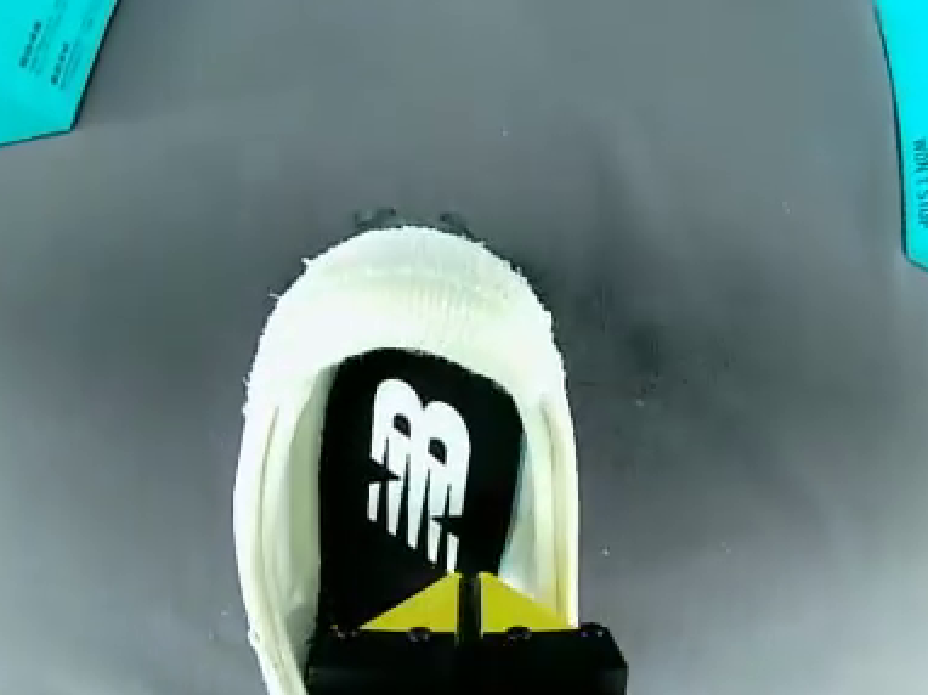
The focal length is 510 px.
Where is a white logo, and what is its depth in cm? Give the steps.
Position in the image: (426, 484)
Edge pixels: (386, 470), (466, 479)
Apparent size = √((466 − 386)² + (479 − 470)²) = 81 px
Physical size ≈ 2.1 cm
Depth = focal length × physical size ÷ apparent size = 510 × 2.1 ÷ 81 = 13.2 cm
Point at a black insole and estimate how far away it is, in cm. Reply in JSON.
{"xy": [421, 436], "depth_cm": 13.0}
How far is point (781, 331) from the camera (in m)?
0.19
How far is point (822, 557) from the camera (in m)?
0.22
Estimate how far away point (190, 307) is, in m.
0.17
